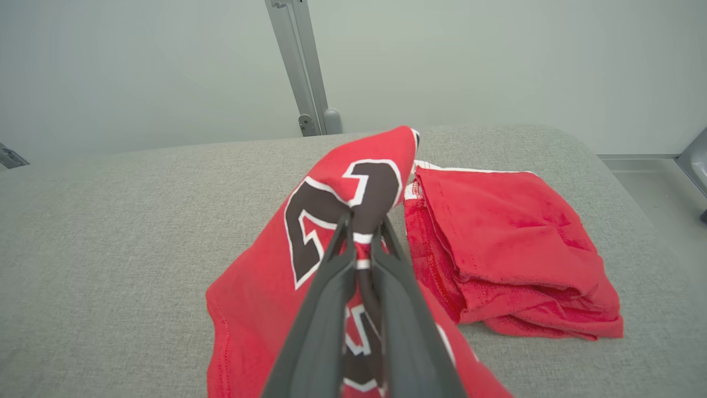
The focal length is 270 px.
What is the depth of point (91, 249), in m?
0.296
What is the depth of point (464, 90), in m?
0.620
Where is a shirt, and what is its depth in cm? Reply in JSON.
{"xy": [513, 221], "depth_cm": 23.2}
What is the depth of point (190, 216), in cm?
31.2
